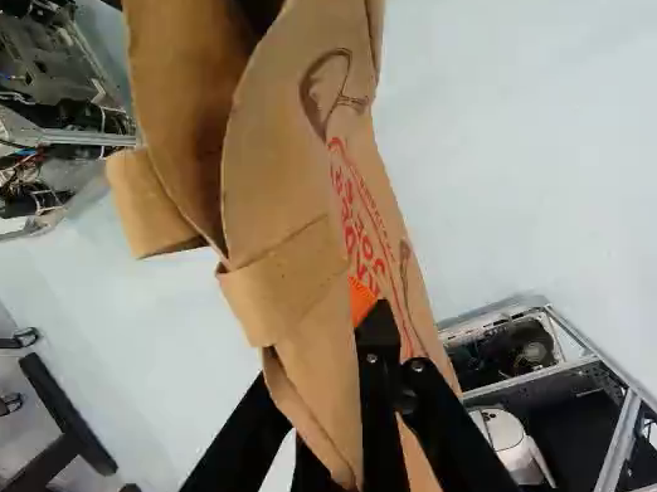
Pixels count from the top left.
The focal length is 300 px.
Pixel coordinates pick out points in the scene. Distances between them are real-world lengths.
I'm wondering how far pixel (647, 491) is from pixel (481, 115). 759 millimeters
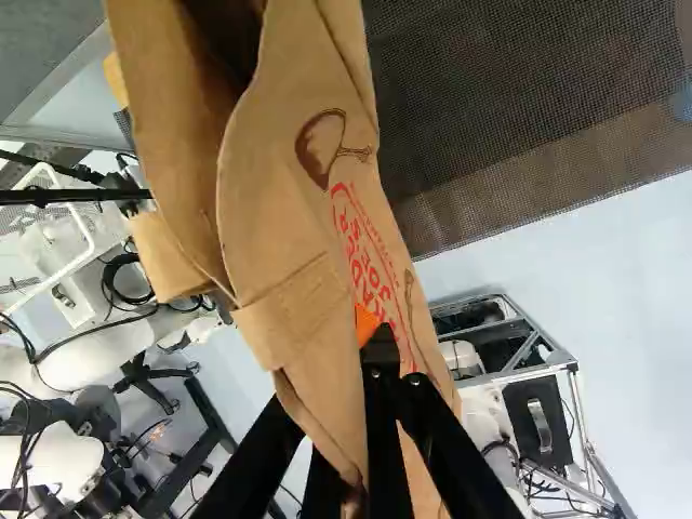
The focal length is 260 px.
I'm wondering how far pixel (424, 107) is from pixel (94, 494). 1000 millimeters
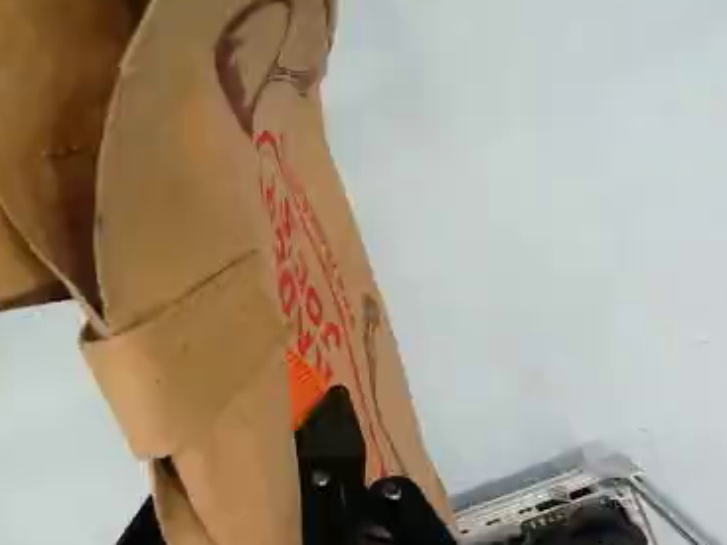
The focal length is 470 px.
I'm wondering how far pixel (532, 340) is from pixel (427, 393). 186 millimeters
